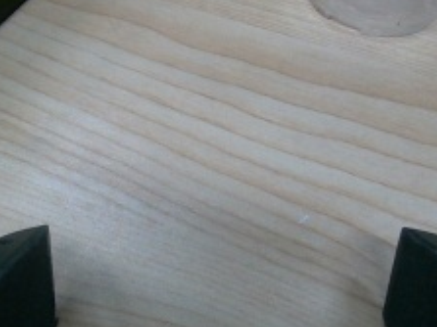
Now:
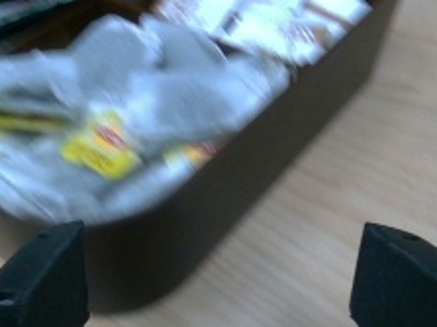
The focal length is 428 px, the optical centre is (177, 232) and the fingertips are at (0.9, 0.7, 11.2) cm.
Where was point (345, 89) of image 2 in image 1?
out of view
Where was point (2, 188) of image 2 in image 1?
out of view
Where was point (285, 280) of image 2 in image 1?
[33, 99]
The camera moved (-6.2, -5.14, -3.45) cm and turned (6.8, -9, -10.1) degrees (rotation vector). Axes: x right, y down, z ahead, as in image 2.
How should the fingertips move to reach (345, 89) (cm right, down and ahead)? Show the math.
In image 1: out of view, so can't triangulate
Estimated depth ≈ 21.9 cm
Right of the camera = (x - centre x) * depth / focal length = (345 - 177) * 21.9 / 428 = 8.6 cm
Down from the camera = (y - centre y) * depth / focal length = (89 - 232) * 21.9 / 428 = -7.3 cm
Offset = (right, down, depth) - fingertips = (8.6, -7.3, 21.9) - (0.9, 0.7, 11.2) = (7.7, -8.0, 10.7) cm
If I closed now, would that point be between the fingertips? no
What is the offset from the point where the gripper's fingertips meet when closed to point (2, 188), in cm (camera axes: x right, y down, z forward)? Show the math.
In image 1: out of view, so can't triangulate
Estimated depth ≈ 14.9 cm
Right of the camera = (x - centre x) * depth / focal length = (2 - 177) * 14.9 / 428 = -6.1 cm
Down from the camera = (y - centre y) * depth / focal length = (188 - 232) * 14.9 / 428 = -1.5 cm
Offset = (right, down, depth) - fingertips = (-6.1, -1.5, 14.9) - (0.9, 0.7, 11.2) = (-7.0, -2.2, 3.7) cm
If I closed now, would that point be between the fingertips? no
